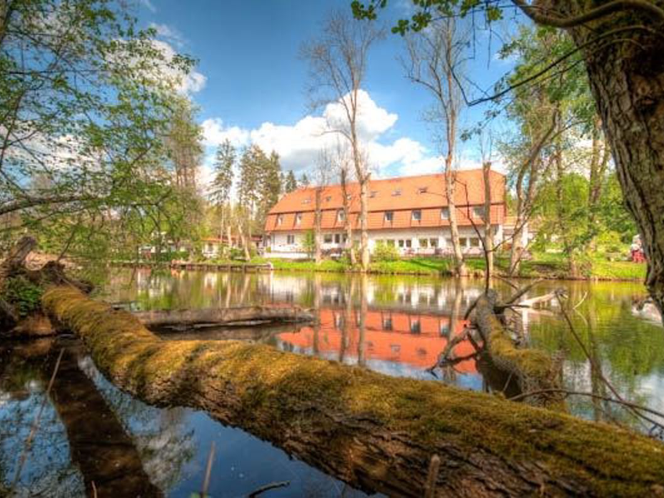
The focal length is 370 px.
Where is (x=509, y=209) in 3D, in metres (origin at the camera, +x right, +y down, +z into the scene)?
(15.54, -3.47, 31.79)

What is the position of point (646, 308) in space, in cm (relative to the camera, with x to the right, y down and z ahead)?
(943, 177, 1074)

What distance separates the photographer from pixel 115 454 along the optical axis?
2935 mm

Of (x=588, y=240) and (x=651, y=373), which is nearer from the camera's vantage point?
(x=651, y=373)

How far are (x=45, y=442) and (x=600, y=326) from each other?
9430 mm

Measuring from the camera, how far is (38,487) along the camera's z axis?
2.49 meters

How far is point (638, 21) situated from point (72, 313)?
21.8 feet

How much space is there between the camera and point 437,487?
58.4 inches

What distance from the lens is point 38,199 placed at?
17.8 feet

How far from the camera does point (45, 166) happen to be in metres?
5.31

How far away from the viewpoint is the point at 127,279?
65.0ft

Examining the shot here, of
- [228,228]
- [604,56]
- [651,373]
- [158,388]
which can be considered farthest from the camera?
[228,228]

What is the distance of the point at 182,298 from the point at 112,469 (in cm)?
1104

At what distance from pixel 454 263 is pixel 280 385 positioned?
24521 millimetres

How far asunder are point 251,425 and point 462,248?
33.6m

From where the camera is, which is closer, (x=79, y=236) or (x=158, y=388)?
(x=158, y=388)

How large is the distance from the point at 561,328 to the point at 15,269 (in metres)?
10.8

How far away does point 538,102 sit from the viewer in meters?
10.5

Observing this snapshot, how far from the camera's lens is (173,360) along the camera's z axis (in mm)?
2937

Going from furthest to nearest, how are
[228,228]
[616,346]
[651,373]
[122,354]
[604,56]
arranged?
[228,228] > [616,346] > [651,373] > [122,354] > [604,56]

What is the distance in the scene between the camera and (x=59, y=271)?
25.0 feet

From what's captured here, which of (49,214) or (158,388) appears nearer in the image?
(158,388)

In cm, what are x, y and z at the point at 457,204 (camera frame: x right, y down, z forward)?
(1203, -426, 3493)
